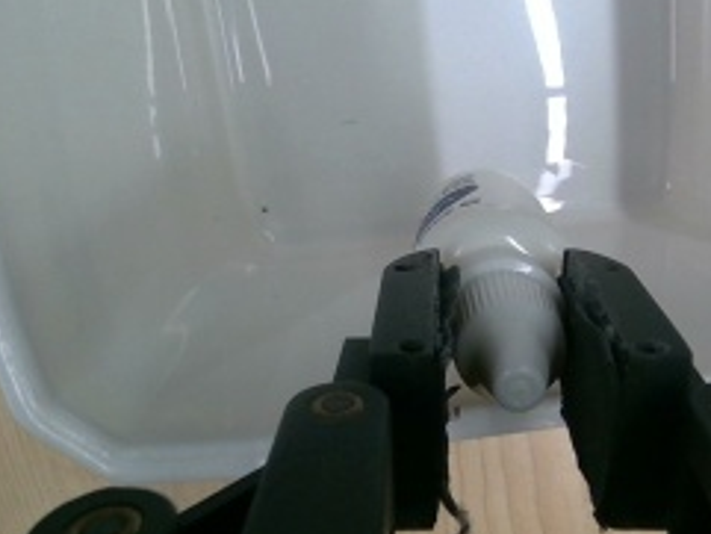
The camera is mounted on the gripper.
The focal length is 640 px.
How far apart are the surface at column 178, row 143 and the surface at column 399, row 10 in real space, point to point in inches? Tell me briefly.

Around 3.3 inches.

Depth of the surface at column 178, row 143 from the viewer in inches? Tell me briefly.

Approximately 8.6 inches.

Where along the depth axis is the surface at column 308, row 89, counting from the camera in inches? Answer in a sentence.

The surface at column 308, row 89 sits about 8.5 inches away.

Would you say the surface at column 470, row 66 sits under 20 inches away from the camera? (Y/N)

Y

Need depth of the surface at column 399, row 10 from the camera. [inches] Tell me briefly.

Roughly 8.2 inches.

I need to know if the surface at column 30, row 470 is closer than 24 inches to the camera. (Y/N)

Y

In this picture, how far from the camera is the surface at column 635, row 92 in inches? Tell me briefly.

Close to 8.2 inches.

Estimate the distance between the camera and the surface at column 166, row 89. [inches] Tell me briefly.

8.5 inches or so.

